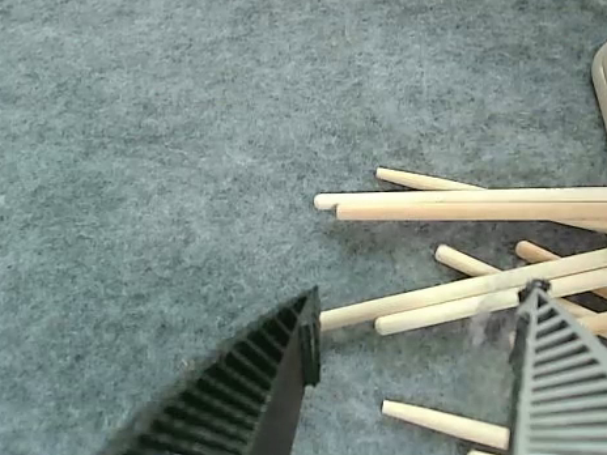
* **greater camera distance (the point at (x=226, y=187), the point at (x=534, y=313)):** The point at (x=226, y=187).
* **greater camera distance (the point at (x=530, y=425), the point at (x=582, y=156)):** The point at (x=582, y=156).
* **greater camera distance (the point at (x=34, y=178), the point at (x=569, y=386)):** The point at (x=34, y=178).
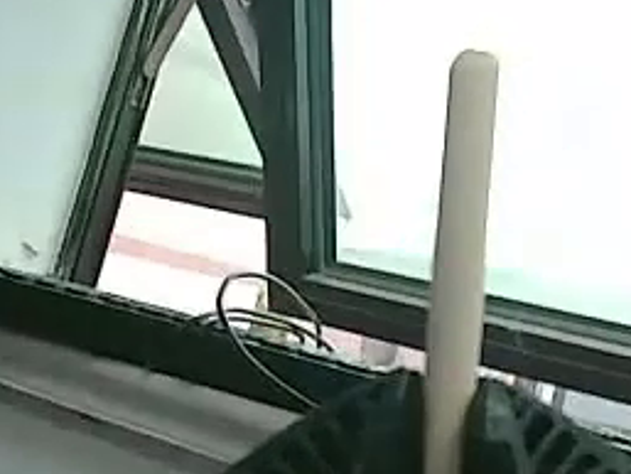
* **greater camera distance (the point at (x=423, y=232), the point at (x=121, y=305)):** The point at (x=423, y=232).
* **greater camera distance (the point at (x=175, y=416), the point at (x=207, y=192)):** The point at (x=207, y=192).
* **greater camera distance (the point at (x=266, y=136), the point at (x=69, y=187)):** The point at (x=266, y=136).
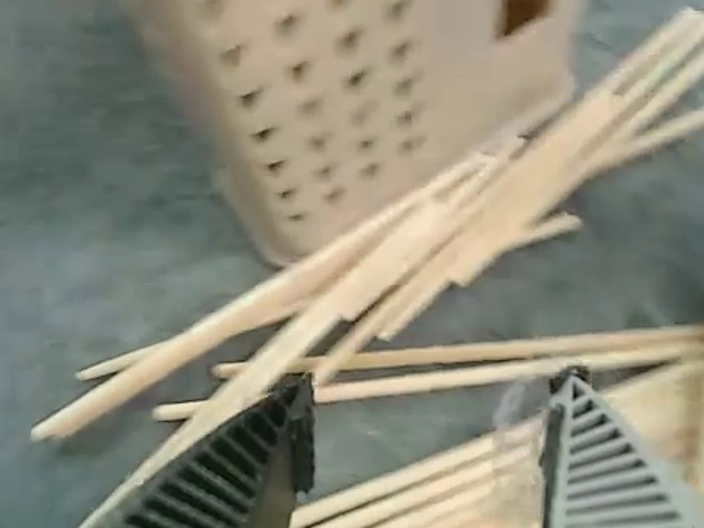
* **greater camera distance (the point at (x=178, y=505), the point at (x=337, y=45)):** The point at (x=337, y=45).
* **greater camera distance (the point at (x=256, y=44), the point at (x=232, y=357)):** The point at (x=232, y=357).
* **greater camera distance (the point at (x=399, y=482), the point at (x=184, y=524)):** The point at (x=399, y=482).
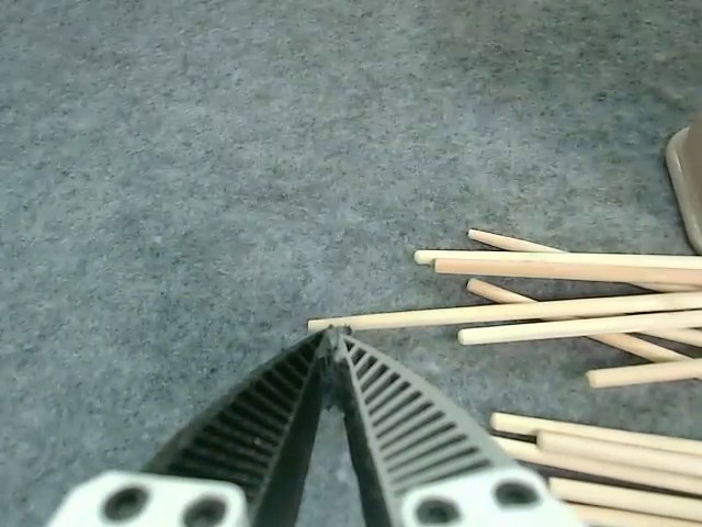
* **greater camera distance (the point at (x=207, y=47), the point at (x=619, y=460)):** The point at (x=207, y=47).
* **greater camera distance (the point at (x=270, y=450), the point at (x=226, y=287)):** The point at (x=226, y=287).
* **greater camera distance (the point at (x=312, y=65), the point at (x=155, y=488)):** The point at (x=312, y=65).
